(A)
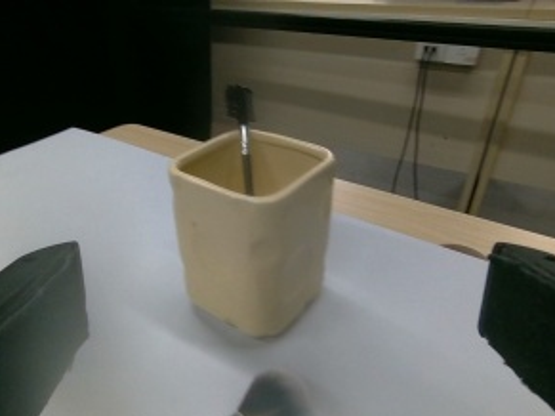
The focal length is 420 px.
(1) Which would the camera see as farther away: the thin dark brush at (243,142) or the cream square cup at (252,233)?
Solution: I'd go with the thin dark brush.
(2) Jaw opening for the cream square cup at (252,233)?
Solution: Around 98 millimeters, I'd say.
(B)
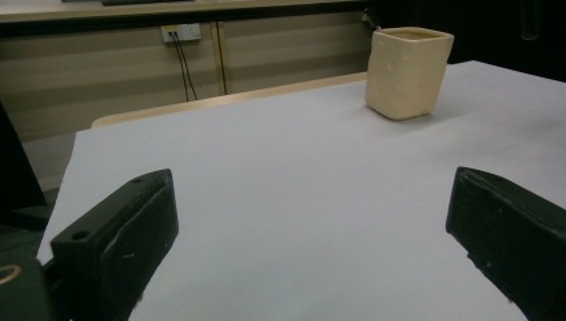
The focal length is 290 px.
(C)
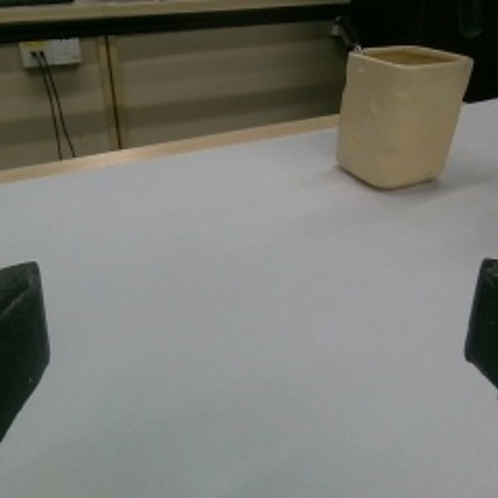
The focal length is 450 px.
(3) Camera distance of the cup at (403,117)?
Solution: 364 millimeters or so.
